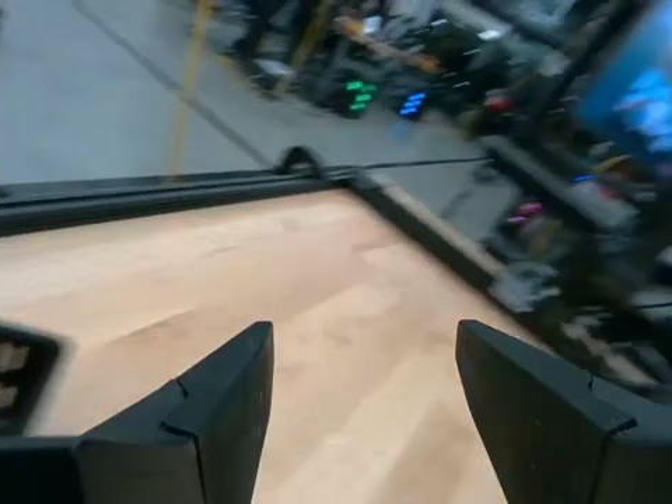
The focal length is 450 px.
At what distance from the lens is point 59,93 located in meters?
2.27

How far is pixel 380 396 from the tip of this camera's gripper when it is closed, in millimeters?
286

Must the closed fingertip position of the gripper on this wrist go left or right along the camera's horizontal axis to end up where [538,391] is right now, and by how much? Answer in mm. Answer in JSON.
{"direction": "right", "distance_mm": 26}

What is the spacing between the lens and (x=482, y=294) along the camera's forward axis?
2.154ft

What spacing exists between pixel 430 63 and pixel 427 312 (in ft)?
17.21

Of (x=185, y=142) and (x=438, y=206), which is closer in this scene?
(x=185, y=142)

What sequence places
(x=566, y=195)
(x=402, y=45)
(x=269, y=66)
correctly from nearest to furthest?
1. (x=566, y=195)
2. (x=269, y=66)
3. (x=402, y=45)

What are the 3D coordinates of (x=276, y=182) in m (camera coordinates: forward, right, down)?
(0.579, -0.076, -0.088)

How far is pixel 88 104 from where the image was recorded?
91.93 inches

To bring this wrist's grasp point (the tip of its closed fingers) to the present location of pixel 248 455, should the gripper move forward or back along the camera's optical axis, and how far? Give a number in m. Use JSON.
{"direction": "back", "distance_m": 0.028}

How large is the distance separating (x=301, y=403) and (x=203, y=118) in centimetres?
294.1

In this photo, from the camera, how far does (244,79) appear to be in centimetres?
411.4

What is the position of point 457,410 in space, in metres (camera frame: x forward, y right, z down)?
(0.412, 0.110, 0.144)

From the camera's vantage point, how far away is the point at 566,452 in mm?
67

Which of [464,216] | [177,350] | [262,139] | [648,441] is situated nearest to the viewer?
[648,441]

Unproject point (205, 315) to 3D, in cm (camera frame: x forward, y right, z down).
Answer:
(34.8, -10.1, 4.9)

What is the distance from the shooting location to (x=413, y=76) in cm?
526.5

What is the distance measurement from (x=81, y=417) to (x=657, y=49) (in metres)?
1.13

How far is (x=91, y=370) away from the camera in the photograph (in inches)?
10.39

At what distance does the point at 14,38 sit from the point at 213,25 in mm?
2458

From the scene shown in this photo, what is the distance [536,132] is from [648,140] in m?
0.26

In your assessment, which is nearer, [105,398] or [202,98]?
[105,398]

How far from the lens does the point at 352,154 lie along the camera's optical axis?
3.89 meters

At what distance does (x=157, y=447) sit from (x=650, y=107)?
4.032 feet

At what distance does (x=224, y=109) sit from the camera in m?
3.26

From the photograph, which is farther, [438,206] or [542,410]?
[438,206]

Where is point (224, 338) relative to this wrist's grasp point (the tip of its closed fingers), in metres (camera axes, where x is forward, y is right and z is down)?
(0.230, -0.091, 0.045)
